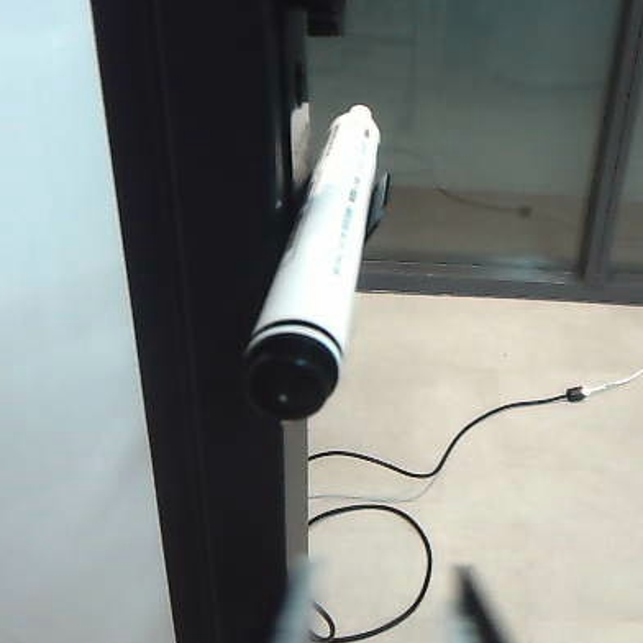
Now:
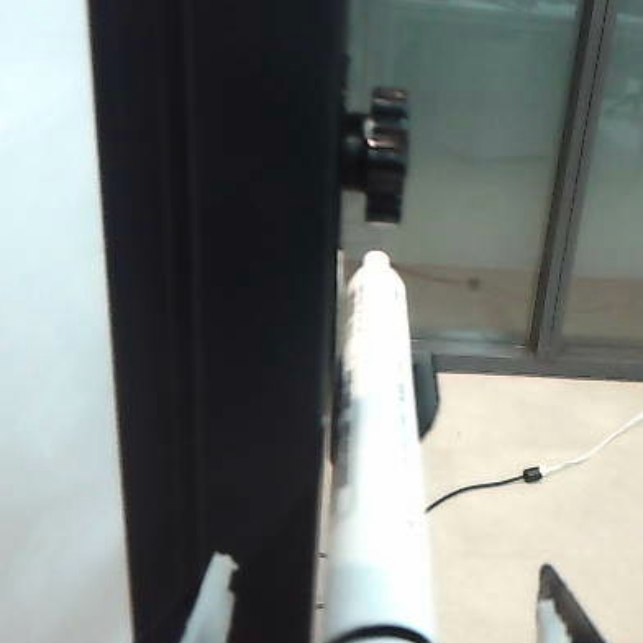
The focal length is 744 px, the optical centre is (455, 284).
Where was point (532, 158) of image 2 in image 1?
[584, 81]
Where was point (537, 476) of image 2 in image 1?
[579, 395]
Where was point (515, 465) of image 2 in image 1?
[559, 384]
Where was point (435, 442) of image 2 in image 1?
[481, 362]
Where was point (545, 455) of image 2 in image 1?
[589, 376]
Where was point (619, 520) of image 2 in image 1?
out of view
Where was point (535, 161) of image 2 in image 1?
[587, 84]
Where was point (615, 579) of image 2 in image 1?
out of view
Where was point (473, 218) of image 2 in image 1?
[524, 143]
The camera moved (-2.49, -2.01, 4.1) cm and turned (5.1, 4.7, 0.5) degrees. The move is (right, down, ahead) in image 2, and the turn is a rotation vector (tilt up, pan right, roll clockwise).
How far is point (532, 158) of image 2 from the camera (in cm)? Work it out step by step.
In image 1: (584, 81)
Lens distortion: small
Without the rotation = (584, 81) rotated by (-5.1, -4.7, -0.5) degrees = (518, 152)
Parallax in x = 518 − 532 = -14 px
Pixels from centre = 518 − 455 = 63 px
Depth = (focal length × move right − pixels from centre × move ahead) ÷ parallax = (744 × (-2.49) − 63 × 4.1) ÷ (-14) = (-1852.56 − 258.3) ÷ (-14) = -2110.86 ÷ (-14) = 150.8 cm
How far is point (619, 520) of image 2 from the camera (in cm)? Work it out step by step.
In image 1: out of view, so can't triangulate
Depth ≈ 143.8 cm
